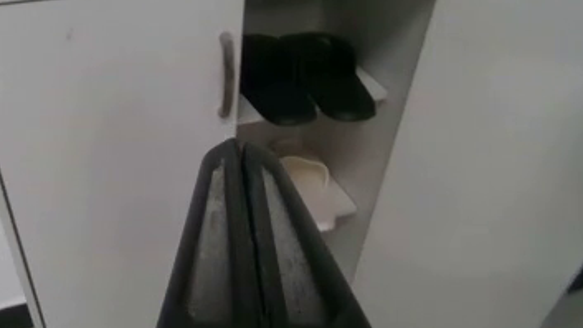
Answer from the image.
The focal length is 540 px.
If you stretched a string from the slim metal handle at <228, 74> straight to the spot at <146, 53>, how long would it be? Answer in m. No need to be exact. -> 0.08 m.
Need to know the nearer one: the spot at <151, 279> or the spot at <116, 22>. -> The spot at <116, 22>.
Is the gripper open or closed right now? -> Closed, fingertips together
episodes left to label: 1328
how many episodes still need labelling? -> 1328 episodes
I need to know which is nearer the camera, the spot at <426, 14> or the spot at <146, 53>. -> The spot at <146, 53>.
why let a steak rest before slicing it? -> Resting helps the meat hold on to its juices when you cut it.
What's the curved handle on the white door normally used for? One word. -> Pulling
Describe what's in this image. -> A closed gripper points at a white cabinet with dark, rounded items on an upper shelf and a pale item on the shelf below.
Tell me if the spot at <519, 239> is farther away than the slim metal handle at <228, 74>. True or false? -> True.
